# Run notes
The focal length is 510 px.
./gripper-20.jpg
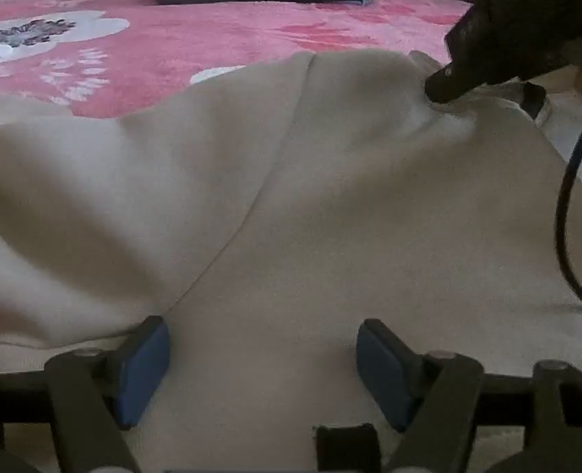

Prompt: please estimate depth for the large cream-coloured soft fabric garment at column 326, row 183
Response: roughly 192 millimetres

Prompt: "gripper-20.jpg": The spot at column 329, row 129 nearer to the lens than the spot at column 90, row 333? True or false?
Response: false

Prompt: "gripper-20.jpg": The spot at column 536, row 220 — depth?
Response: roughly 202 millimetres

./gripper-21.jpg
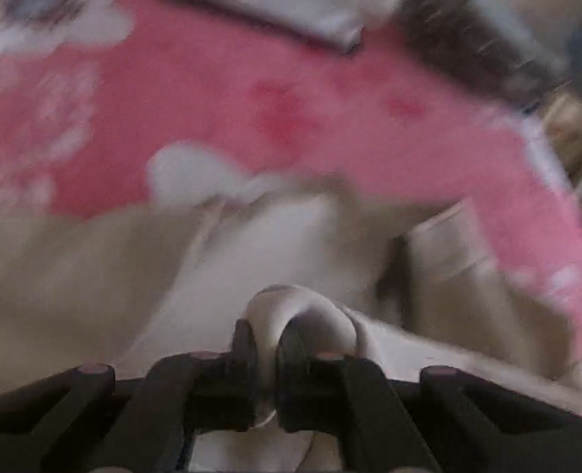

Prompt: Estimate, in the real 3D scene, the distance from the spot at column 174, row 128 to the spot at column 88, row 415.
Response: roughly 430 millimetres

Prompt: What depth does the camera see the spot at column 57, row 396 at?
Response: roughly 80 millimetres

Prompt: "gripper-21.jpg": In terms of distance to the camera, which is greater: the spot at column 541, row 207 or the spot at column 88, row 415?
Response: the spot at column 541, row 207

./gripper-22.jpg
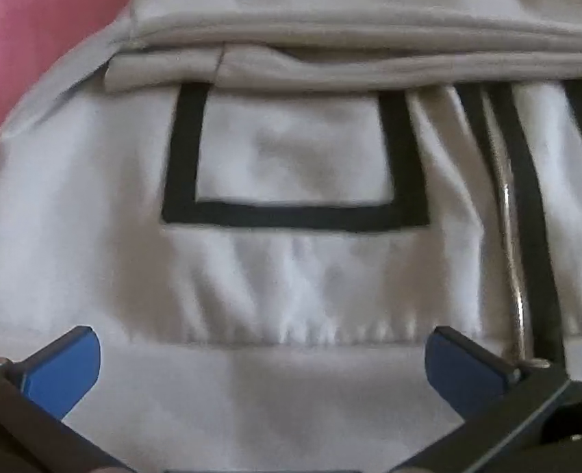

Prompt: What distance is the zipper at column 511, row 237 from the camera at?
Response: roughly 205 millimetres

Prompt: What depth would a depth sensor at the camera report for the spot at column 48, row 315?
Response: roughly 196 millimetres

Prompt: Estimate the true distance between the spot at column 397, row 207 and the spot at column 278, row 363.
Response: roughly 87 millimetres

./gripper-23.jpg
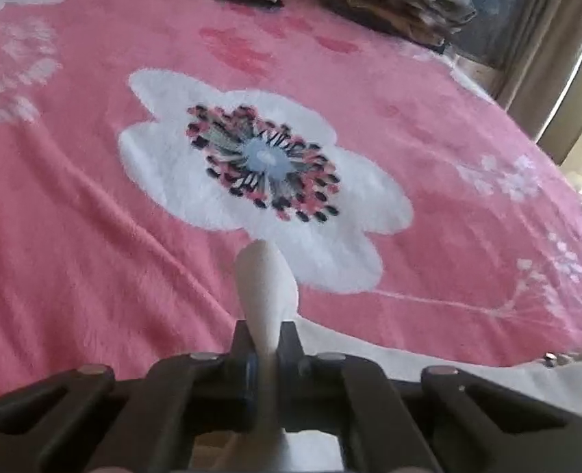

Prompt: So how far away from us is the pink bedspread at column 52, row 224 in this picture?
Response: roughly 261 millimetres

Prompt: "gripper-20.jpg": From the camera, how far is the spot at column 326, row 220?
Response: roughly 187 millimetres

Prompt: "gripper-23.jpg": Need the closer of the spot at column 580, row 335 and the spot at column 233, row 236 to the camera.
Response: the spot at column 233, row 236

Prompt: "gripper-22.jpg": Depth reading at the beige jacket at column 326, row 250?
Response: roughly 213 millimetres

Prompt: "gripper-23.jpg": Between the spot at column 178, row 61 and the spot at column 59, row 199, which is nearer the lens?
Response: the spot at column 59, row 199

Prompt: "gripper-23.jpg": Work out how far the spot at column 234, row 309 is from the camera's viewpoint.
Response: roughly 275 millimetres

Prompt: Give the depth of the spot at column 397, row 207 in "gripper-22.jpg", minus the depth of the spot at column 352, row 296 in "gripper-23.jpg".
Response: -100 millimetres

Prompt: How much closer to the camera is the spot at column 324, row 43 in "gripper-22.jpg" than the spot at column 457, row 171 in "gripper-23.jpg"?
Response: 248 millimetres

